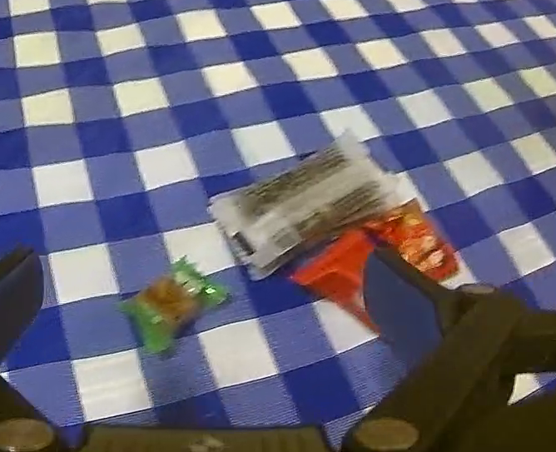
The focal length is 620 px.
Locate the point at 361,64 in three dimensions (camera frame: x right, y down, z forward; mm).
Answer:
(55, -102, 388)

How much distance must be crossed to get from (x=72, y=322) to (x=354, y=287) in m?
0.122

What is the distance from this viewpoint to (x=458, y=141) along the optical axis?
359 mm

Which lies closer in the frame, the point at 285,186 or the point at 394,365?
the point at 394,365

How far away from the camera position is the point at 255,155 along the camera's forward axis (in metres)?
0.330

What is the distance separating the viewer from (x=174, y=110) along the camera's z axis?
341 millimetres

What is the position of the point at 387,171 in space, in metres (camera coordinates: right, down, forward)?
(0.060, -0.029, 0.336)

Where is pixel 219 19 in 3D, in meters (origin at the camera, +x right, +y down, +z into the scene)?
(-0.038, -0.137, 0.396)

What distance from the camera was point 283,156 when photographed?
13.06 inches

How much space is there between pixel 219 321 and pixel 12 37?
0.230 metres

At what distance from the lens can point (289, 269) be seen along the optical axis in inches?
11.41

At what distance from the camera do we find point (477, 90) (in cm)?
39.2

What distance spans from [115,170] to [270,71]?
12.1 centimetres

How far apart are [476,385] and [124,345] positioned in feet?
0.654

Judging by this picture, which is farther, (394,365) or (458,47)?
(458,47)

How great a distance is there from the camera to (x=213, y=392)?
0.248 m

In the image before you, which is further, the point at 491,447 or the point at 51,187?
the point at 51,187

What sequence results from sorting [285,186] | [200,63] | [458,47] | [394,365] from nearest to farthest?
[394,365], [285,186], [200,63], [458,47]

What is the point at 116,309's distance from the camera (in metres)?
0.263

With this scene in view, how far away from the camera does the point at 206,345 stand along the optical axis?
0.261 m

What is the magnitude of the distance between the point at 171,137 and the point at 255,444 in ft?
0.910

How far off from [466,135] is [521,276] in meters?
0.101

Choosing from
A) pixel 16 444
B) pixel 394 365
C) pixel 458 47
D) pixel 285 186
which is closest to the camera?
pixel 16 444
